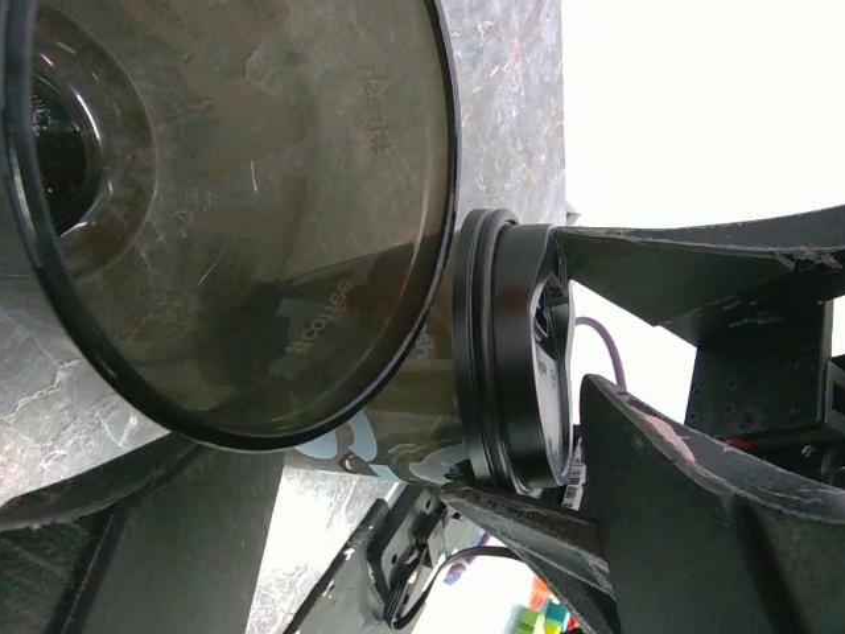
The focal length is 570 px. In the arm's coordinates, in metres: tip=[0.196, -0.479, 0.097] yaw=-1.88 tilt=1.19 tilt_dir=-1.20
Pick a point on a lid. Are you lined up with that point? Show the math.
Lid: at (256, 145)
Going straight down, the gripper lands at: (432, 390)
Offset right in the picture ≈ -0.016 m
Offset up in the picture ≈ 0.062 m
Picture right, in the arm's axes = (cos(yaw), sin(yaw)) = (cos(-1.88), sin(-1.88)) = (-0.304, -0.953)
Picture up, in the arm's axes = (-sin(yaw), cos(yaw)) = (0.953, -0.304)
Move = offset right × picture right + offset up × picture up = -0.016 × (-0.304, -0.953) + 0.062 × (0.953, -0.304) = (0.064, -0.004) m
Goal = tip + move = (0.196, -0.479) + (0.064, -0.004) = (0.260, -0.483) m
Length of the move = √(0.064² + (-0.004)²) = 0.064 m
Lined up (within 0.02 m)? 0.064 ≥ 0.02, so no
